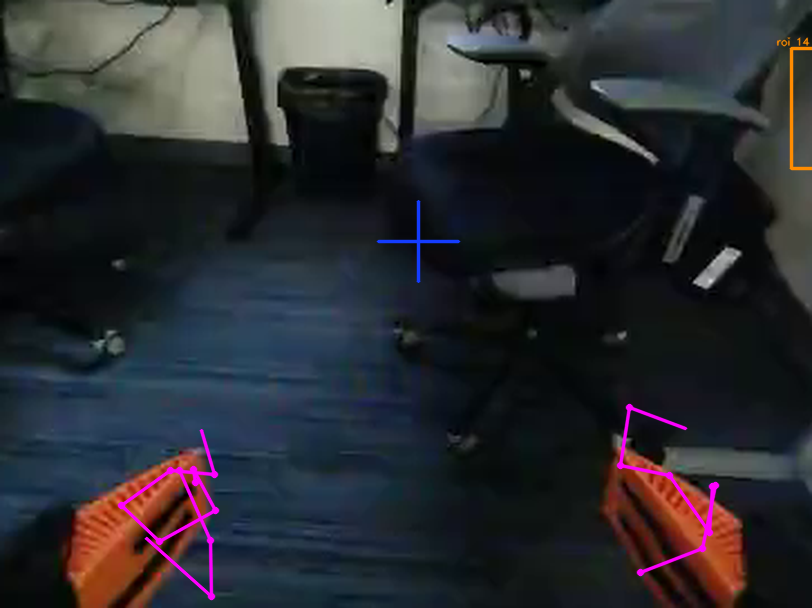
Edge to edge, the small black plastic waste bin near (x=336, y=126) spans 0.32 m.
